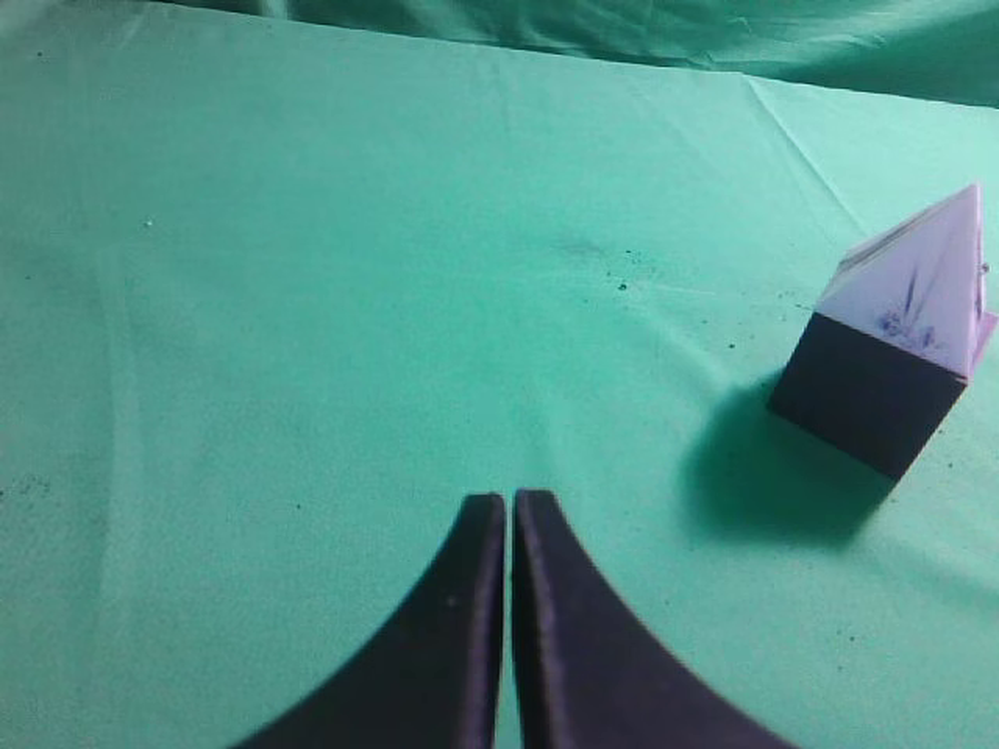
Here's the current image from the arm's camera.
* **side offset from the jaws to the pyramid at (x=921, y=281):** Right by 166 millimetres
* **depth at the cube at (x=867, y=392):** 322 millimetres
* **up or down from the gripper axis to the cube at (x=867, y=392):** Down
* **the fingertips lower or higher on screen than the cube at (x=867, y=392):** Lower
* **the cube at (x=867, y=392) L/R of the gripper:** Right
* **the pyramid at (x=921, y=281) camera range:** 312 millimetres
